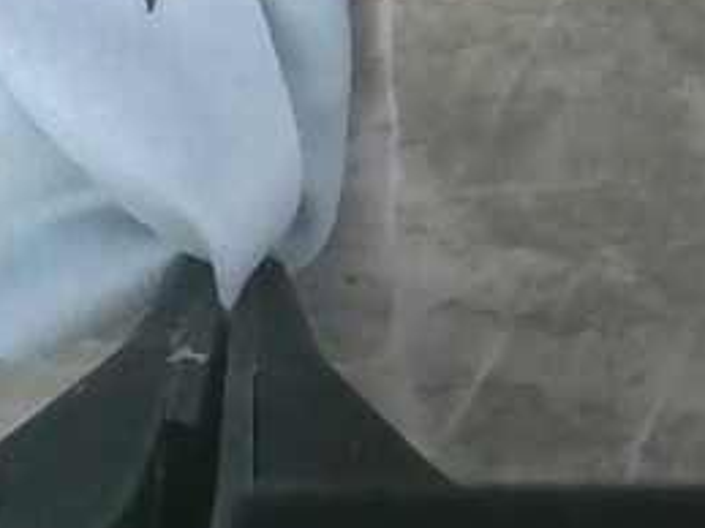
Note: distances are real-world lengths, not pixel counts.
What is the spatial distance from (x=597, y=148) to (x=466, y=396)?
1.47 inches

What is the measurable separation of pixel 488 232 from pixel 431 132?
0.015 metres

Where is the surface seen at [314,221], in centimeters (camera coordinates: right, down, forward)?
(-0.5, -0.6, 15.3)

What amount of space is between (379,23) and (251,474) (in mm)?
87

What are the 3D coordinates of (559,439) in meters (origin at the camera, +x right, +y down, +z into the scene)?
(0.027, 0.023, 0.163)

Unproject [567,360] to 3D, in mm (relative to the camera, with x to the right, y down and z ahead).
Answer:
(28, 12, 162)

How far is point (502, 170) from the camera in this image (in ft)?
0.519

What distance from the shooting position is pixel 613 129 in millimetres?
159

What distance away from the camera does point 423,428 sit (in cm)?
16.1

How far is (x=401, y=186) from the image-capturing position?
157 mm

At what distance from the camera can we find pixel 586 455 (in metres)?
0.164

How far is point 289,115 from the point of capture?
14.6cm

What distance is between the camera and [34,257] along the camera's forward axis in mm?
144

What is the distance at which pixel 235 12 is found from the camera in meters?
0.143

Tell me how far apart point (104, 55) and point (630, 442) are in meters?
0.086

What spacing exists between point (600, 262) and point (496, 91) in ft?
0.088

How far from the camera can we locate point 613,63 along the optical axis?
0.518ft
